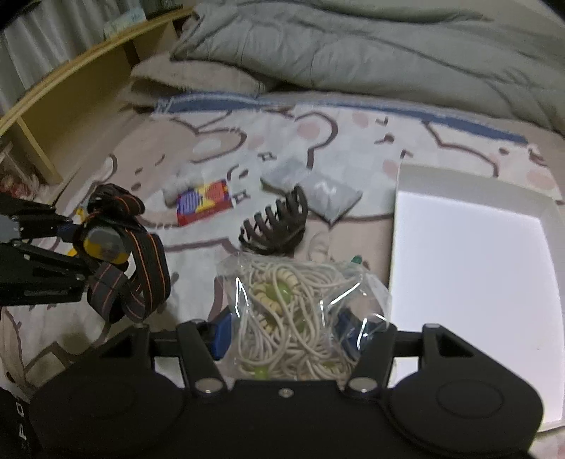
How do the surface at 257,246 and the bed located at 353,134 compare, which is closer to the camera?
surface at 257,246
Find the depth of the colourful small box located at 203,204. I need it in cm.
38.2
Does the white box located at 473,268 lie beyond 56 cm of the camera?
No.
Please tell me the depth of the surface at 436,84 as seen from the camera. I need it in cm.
47.8
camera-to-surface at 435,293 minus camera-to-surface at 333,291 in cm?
14.1
